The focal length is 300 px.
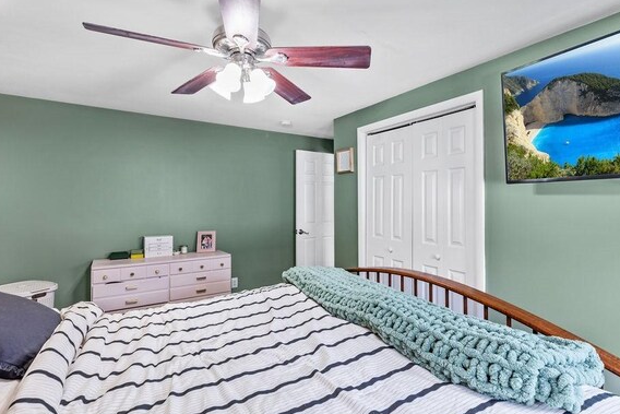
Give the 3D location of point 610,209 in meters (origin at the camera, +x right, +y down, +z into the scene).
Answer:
(1.57, 0.01, 1.53)

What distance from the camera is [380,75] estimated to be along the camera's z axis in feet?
7.60

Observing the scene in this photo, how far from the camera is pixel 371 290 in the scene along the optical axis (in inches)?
60.4

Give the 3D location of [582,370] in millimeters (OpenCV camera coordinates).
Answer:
(777, 466, 842)

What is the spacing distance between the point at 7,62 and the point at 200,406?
2684 mm

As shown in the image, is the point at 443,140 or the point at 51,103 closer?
the point at 443,140

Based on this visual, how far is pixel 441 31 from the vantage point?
1.71 metres

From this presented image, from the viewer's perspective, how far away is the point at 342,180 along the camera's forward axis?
3.46m

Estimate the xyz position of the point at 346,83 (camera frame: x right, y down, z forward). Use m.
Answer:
(0.30, -1.01, 2.46)

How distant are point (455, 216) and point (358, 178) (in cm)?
114

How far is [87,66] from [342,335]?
97.3 inches

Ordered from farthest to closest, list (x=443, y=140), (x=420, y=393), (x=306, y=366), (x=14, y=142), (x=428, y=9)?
1. (x=14, y=142)
2. (x=443, y=140)
3. (x=428, y=9)
4. (x=306, y=366)
5. (x=420, y=393)

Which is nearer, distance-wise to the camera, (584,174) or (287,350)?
(287,350)

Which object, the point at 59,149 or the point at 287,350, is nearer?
the point at 287,350

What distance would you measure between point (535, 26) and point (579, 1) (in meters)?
0.22

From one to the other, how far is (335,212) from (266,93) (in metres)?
2.07

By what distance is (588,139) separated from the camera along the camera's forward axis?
4.86ft

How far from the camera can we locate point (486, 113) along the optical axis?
2059mm

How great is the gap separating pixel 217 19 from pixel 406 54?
3.88 feet

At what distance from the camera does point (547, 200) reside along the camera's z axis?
1770mm

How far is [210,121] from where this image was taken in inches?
146

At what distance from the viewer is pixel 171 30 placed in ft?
5.64

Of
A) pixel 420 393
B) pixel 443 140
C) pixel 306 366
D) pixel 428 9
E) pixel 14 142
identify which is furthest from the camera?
pixel 14 142
